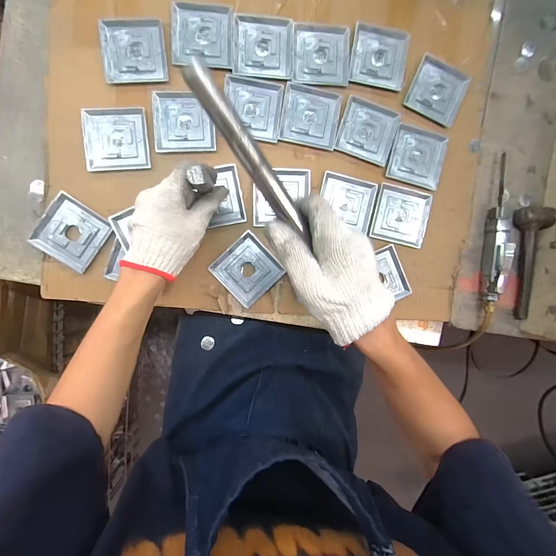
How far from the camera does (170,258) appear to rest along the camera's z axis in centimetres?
33.4

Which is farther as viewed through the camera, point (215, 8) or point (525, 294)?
point (525, 294)

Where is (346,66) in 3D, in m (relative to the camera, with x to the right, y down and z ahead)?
(0.109, -0.339, 0.445)

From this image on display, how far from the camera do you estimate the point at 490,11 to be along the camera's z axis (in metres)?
0.473

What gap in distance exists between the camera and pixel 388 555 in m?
0.209

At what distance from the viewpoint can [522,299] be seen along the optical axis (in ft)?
1.546

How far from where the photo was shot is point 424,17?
0.456 metres

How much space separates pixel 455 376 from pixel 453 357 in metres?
0.108

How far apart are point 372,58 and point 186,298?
0.491 m

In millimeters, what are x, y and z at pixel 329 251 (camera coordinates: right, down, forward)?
(42, -22, 230)

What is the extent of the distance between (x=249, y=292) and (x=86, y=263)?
0.822 feet

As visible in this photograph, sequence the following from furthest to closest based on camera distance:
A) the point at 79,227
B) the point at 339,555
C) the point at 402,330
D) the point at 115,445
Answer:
1. the point at 115,445
2. the point at 402,330
3. the point at 79,227
4. the point at 339,555

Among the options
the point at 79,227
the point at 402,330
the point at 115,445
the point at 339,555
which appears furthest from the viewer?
the point at 115,445

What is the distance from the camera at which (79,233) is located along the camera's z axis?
421 millimetres

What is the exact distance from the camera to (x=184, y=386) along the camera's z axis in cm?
45.5

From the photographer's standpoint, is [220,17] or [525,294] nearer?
[220,17]

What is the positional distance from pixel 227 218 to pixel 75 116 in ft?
0.863

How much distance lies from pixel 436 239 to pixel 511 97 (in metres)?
0.300

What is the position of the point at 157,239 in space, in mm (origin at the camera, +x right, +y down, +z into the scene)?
(-142, -46, 325)

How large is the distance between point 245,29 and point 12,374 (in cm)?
94.5

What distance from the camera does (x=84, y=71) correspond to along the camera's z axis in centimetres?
41.1

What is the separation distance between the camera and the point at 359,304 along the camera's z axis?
231 mm

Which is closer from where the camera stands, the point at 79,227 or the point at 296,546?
the point at 296,546
